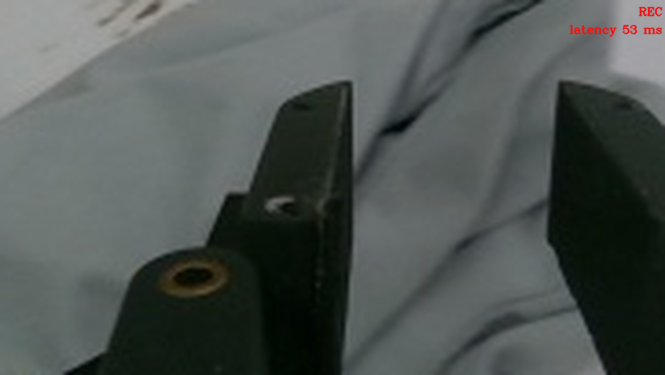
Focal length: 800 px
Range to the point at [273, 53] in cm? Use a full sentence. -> In camera coordinates, the point at [273, 53] has a depth of 23.4 centimetres.
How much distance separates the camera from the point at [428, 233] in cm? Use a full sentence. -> The camera sees the point at [428, 233] at a depth of 19.1 centimetres.
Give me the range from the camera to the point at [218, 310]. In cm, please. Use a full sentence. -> The point at [218, 310] sits 6.7 centimetres from the camera.
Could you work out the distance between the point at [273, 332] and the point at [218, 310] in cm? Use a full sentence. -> distance from the point at [273, 332] to the point at [218, 310] is roughly 1.2 centimetres
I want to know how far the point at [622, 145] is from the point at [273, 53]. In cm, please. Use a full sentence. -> Between the point at [622, 145] and the point at [273, 53], the distance is 16.0 centimetres.
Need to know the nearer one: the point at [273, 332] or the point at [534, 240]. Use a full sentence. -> Looking at the point at [273, 332] and the point at [534, 240], the camera sits closer to the point at [273, 332].
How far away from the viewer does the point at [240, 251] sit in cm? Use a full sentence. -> The point at [240, 251] lies at roughly 7.6 centimetres from the camera.
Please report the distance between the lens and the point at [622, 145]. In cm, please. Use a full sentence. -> The point at [622, 145] lies at roughly 8.6 centimetres from the camera.
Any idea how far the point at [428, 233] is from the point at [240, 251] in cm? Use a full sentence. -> The distance of the point at [428, 233] from the point at [240, 251] is about 11.9 centimetres.
